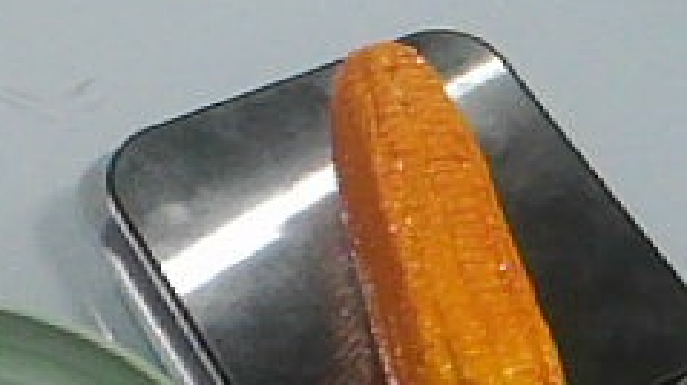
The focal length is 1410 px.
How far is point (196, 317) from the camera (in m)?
0.380
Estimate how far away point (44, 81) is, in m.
0.468
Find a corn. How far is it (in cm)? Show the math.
Location: (452, 300)
Opposite edges: (364, 289), (510, 234)
Span in pixels = sqrt((510 - 364)**2 + (289 - 234)**2) = 156 px
Actual span ~ 3.9 cm
Depth = focal length * actual span / span in pixels = 1410 * 3.9 / 156 = 35.2 cm
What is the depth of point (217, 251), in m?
0.391
